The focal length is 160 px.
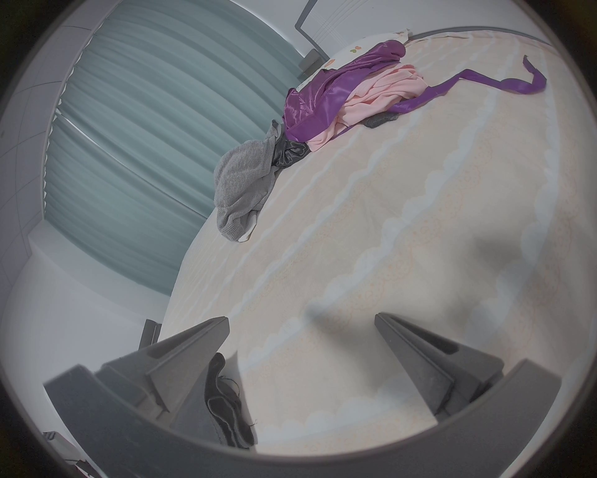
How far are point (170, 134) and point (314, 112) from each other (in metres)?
1.49

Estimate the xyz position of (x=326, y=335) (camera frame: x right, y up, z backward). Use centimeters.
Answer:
(2.0, -6.7, -10.4)

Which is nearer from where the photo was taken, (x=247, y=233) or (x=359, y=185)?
(x=359, y=185)

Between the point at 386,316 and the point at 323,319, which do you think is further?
the point at 323,319

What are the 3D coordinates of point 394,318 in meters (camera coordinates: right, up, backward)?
(0.052, -0.042, -0.074)

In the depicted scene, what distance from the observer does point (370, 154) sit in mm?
161

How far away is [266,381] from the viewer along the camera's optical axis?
114 millimetres

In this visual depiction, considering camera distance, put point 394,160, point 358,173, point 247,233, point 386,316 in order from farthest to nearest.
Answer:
point 247,233 > point 358,173 > point 394,160 > point 386,316

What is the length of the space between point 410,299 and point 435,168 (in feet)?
0.34

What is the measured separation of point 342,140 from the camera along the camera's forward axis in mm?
225

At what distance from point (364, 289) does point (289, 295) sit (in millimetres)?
73

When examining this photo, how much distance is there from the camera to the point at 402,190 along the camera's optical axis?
0.11m

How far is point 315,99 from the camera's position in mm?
208

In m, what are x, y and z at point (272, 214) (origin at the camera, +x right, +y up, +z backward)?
(-0.042, 0.042, -0.266)

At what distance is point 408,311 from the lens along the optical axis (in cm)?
7.5

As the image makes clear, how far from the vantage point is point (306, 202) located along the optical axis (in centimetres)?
20.9

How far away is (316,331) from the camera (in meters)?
0.11

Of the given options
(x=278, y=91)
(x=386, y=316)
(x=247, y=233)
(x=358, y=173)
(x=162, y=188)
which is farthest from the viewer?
(x=162, y=188)

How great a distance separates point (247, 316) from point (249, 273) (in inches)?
2.57

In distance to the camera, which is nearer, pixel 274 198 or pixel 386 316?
pixel 386 316

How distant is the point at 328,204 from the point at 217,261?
1.032 ft

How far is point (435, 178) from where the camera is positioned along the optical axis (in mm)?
95

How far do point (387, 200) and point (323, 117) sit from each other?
0.20 m
